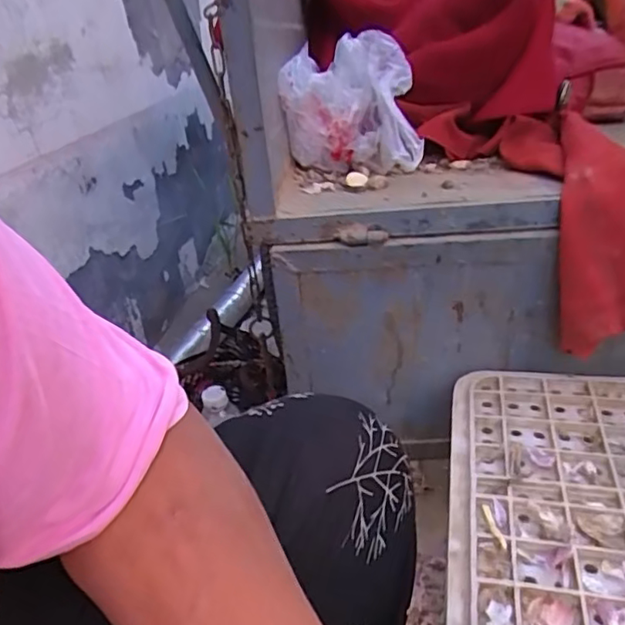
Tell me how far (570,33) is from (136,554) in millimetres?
822

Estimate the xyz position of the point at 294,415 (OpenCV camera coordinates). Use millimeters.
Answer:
(-11, 65, 370)

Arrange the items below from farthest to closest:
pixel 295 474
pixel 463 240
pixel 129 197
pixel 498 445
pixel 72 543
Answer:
1. pixel 129 197
2. pixel 463 240
3. pixel 498 445
4. pixel 295 474
5. pixel 72 543

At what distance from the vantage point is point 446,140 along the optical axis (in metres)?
0.71

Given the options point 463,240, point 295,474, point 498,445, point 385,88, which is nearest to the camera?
point 295,474

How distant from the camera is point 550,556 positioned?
1.423 feet

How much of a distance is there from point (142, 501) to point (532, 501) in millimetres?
340

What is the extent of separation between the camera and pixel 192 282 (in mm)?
1328

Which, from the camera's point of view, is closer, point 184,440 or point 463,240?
point 184,440

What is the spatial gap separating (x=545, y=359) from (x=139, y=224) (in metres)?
0.79

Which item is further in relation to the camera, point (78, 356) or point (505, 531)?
point (505, 531)

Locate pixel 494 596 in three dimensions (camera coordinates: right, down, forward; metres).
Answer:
(0.127, 0.199, 0.412)

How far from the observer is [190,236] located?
131.0cm

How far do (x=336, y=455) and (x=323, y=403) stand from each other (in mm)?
44

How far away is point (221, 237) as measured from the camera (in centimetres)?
137.7

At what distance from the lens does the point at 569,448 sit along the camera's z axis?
52.8 centimetres

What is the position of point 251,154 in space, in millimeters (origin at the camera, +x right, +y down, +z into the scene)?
(-60, -155, 578)

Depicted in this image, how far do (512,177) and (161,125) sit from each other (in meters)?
0.84

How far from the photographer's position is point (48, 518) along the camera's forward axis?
249 mm

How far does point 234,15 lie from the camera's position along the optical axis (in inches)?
20.44

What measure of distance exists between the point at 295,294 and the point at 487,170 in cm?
26.1

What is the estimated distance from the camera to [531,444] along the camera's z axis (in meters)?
0.54

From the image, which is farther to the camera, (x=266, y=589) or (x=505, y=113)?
(x=505, y=113)
